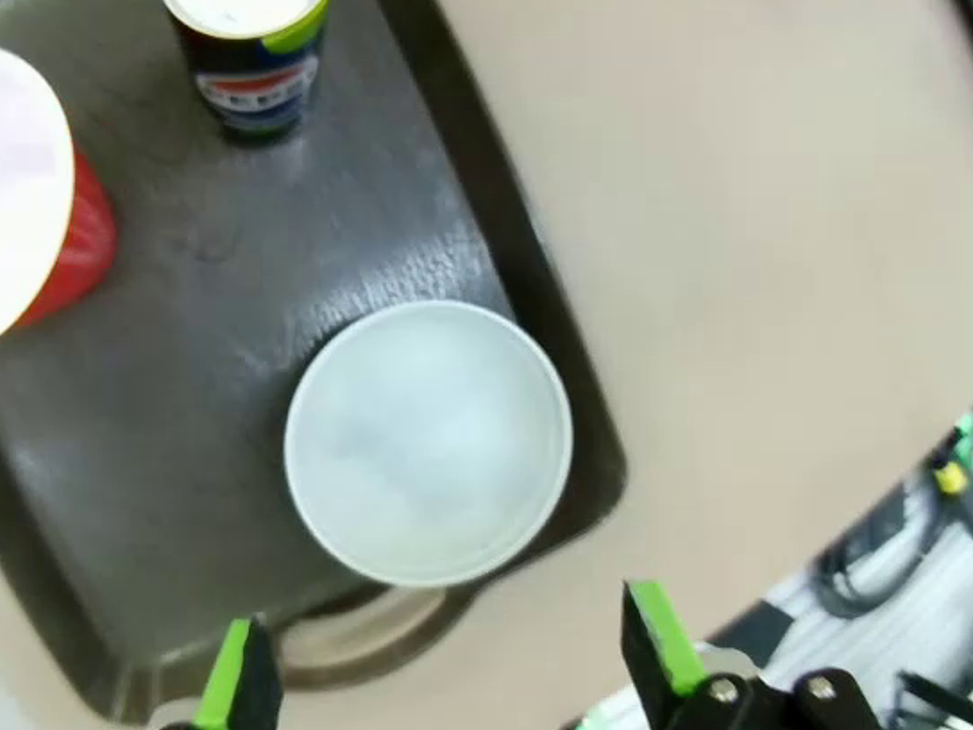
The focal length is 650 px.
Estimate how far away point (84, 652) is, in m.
0.275
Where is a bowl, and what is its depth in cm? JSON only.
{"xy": [430, 444], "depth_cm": 28.9}
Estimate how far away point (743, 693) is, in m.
0.095
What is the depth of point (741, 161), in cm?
32.8
